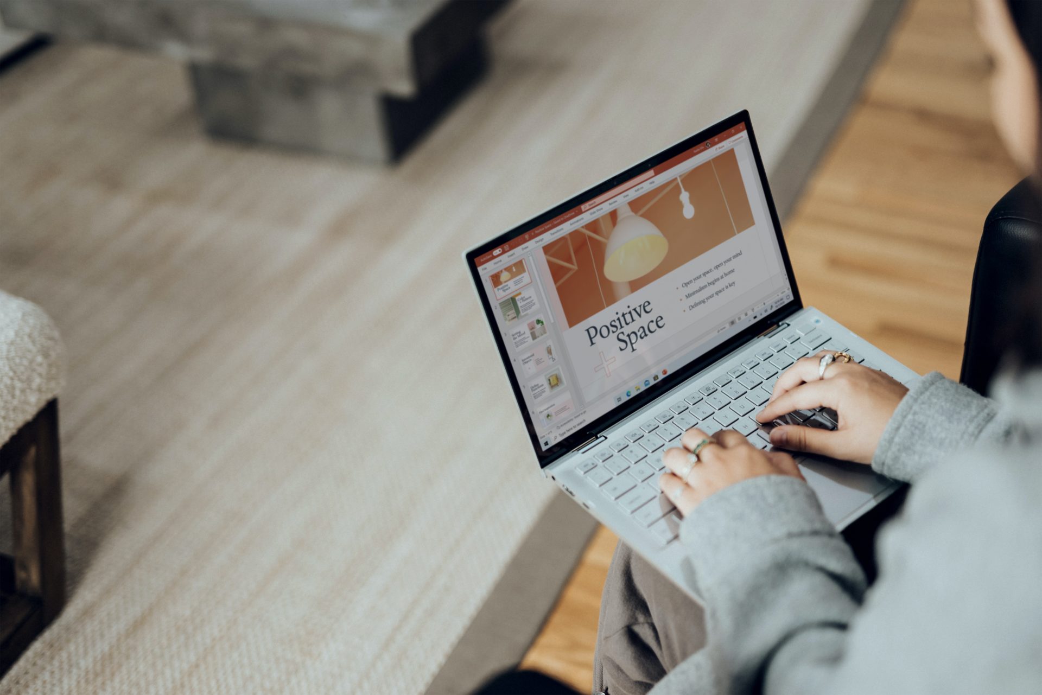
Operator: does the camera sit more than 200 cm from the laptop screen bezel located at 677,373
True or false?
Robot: false
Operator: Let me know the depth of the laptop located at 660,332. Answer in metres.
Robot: approximately 1.168 m
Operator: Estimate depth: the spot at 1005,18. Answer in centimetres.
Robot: approximately 85.7 cm
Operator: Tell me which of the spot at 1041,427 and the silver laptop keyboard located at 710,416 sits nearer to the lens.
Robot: the spot at 1041,427
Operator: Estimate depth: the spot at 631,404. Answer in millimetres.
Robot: approximately 1168 mm
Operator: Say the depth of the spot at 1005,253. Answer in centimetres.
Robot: approximately 114.0 cm
